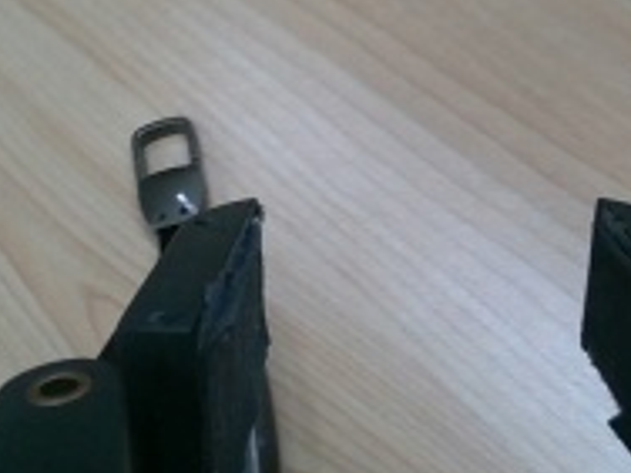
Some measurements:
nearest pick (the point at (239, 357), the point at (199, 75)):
the point at (239, 357)
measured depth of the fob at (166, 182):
23.1 cm
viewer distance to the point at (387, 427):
19.9 cm
